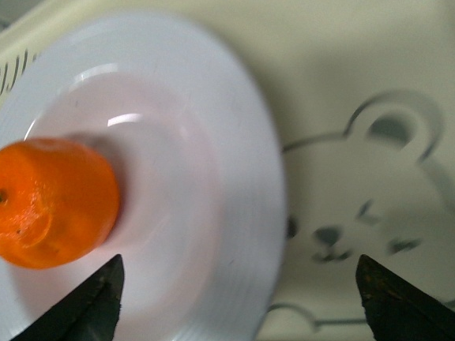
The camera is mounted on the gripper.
Query: For the orange at (x=48, y=194) to stay on its side of the gripper but get farther away, must it move right or left in the camera's view? Answer in JSON.
Result: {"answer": "left"}
Query: From the middle of the image, which direction, right or left, should a sideways sweep go so that it meets the orange at (x=48, y=194) on its way to the border? Answer in JSON.
Result: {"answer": "left"}
